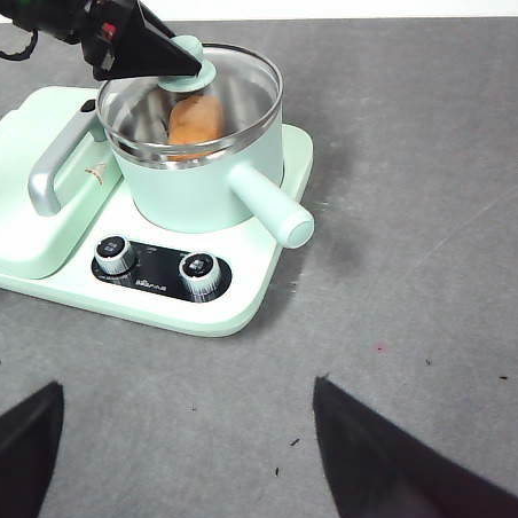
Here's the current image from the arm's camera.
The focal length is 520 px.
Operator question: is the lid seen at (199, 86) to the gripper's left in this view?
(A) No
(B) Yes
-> (A)
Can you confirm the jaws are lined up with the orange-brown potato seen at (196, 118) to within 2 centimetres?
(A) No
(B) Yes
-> (A)
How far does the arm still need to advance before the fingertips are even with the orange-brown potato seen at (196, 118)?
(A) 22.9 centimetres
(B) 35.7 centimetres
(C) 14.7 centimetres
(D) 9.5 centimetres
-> (B)
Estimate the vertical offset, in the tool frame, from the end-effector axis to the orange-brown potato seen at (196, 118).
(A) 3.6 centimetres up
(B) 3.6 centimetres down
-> (A)
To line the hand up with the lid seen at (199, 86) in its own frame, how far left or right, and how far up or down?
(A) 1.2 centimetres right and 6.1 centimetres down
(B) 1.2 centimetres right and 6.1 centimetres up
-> (B)
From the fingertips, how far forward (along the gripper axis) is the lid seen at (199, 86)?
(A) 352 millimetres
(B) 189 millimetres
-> (A)
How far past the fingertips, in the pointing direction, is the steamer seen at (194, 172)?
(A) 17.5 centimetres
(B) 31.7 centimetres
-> (B)
